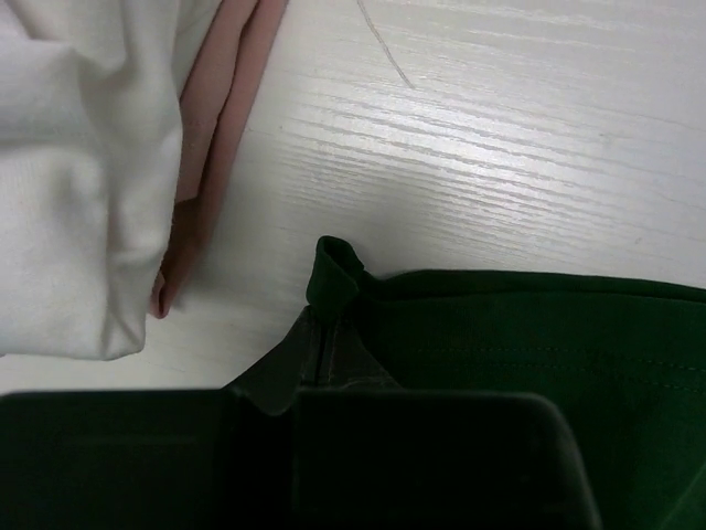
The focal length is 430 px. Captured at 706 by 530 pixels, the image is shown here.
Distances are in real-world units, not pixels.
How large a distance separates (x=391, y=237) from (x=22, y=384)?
16.1cm

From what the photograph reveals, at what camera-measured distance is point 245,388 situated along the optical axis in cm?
7.9

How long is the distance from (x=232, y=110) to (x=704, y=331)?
0.17m

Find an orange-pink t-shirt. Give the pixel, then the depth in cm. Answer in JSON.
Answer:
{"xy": [221, 122], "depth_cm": 14.2}

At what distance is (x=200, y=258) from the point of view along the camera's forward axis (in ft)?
0.51

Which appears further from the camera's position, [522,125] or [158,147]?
[522,125]

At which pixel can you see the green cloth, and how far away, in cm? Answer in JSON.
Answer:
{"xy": [496, 331], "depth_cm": 14.7}

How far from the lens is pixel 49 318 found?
7.5 cm

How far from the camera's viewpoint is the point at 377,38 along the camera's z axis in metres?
0.14

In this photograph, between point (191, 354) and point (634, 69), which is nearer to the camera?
point (634, 69)

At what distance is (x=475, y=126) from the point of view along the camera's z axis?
139 mm

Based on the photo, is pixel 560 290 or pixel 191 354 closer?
pixel 560 290

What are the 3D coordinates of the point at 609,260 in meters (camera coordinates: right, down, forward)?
(0.086, -0.003, 0.140)

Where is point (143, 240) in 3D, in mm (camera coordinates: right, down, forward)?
(-41, -6, 88)

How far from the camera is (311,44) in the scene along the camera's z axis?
0.14 metres

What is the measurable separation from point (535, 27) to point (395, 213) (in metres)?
0.07

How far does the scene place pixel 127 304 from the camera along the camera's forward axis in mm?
83

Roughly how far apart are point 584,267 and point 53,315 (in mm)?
146

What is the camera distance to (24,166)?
70mm
